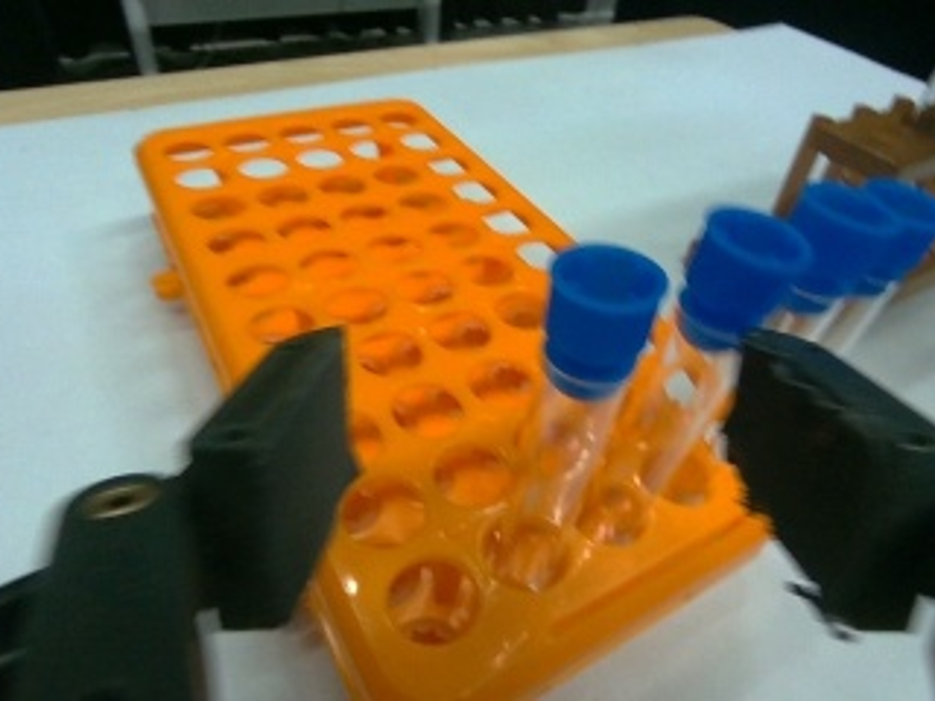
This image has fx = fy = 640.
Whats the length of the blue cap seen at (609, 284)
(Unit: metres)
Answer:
0.022 metres
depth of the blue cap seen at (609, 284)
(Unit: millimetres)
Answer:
91 millimetres
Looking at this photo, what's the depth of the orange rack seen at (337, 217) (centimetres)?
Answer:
22.2 centimetres
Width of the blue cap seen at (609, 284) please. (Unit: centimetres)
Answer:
1.4 centimetres
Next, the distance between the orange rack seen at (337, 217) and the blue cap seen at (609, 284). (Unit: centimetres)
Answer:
15.2 centimetres
